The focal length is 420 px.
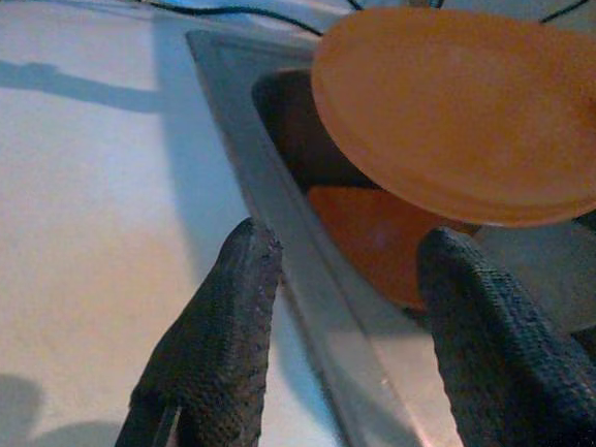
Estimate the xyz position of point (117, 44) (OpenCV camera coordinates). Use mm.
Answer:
(-131, -130, 305)

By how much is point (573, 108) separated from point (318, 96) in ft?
0.48

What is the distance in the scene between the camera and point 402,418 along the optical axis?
0.14 m

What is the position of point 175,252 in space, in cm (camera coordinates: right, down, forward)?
(-4.9, 1.2, 17.0)

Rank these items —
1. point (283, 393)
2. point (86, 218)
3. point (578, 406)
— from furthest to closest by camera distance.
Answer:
point (86, 218) → point (283, 393) → point (578, 406)

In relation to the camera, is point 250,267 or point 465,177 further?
point 465,177

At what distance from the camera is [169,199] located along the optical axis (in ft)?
0.63

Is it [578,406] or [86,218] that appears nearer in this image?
[578,406]

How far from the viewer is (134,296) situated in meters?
0.15

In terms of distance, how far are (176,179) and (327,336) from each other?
0.352ft

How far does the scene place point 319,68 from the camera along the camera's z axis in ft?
0.78

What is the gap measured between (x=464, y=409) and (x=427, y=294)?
0.03m

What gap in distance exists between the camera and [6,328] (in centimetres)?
13.1

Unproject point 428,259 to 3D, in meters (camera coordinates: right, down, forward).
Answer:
(0.029, 0.008, 0.092)

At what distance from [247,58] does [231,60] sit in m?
0.02

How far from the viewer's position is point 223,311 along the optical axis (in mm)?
68

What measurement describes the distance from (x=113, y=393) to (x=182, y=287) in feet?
0.14

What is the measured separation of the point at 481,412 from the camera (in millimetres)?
66

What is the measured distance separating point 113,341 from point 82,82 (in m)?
0.18

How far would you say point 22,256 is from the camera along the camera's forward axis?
0.15 m

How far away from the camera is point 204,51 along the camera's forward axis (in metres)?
0.34

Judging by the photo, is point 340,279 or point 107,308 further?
point 340,279

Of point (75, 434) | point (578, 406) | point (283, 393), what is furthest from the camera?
point (283, 393)
